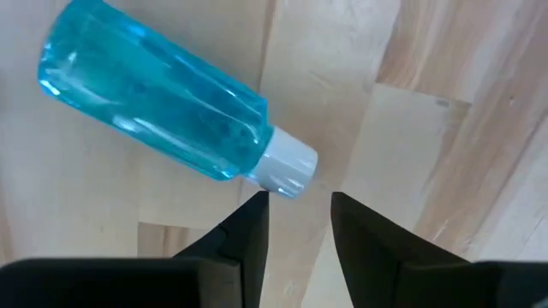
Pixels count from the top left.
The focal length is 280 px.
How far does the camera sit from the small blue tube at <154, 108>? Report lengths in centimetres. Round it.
9 cm
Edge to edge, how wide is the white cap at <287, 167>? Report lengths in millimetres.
19 mm
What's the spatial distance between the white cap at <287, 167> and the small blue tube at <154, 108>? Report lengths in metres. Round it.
0.05 m
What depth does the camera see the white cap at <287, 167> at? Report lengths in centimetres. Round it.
10 cm
